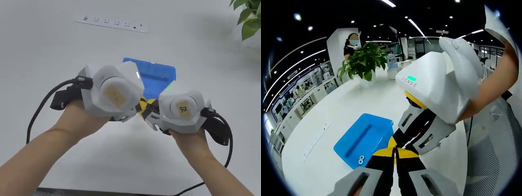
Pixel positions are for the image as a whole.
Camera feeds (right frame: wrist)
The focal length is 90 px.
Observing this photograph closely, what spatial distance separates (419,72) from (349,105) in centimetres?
49.5

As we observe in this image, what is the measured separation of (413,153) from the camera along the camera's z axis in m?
0.089

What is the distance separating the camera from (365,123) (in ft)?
0.956

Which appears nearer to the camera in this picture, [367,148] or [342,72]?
[367,148]

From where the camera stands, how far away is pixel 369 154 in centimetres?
21.4

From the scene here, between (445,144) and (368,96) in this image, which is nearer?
(445,144)

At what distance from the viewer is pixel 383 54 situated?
1.771ft

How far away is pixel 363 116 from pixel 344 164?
18.1 centimetres

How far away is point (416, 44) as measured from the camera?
4.396m

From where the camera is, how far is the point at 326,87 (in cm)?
286.9

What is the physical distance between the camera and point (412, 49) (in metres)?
4.626

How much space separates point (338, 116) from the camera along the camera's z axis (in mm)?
394

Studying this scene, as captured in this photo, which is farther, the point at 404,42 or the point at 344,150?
the point at 404,42

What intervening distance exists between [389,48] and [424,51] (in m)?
2.291

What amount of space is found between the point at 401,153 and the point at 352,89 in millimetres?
726

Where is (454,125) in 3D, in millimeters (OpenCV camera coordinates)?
(73, 25, 88)

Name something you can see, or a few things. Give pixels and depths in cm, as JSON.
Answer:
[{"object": "green light", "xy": [412, 79], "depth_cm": 6.7}]

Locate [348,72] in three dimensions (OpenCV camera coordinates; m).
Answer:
(-0.346, -0.242, 0.534)
